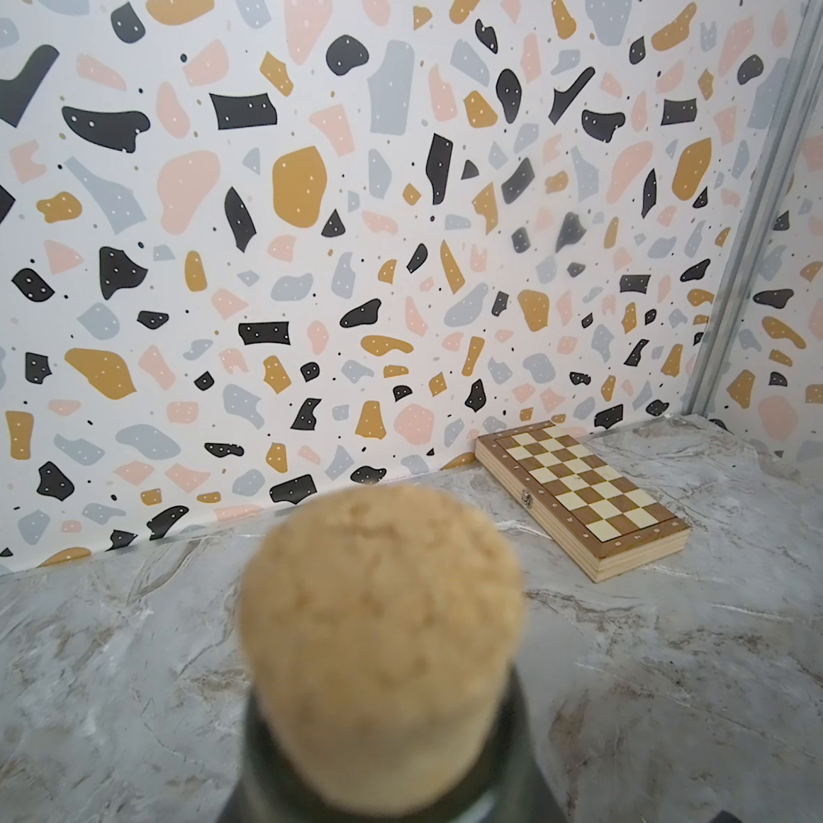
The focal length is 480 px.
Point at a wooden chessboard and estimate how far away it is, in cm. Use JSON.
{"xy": [613, 527], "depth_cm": 50.4}
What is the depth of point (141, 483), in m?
0.531
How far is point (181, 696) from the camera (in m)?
0.384
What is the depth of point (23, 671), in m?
0.402
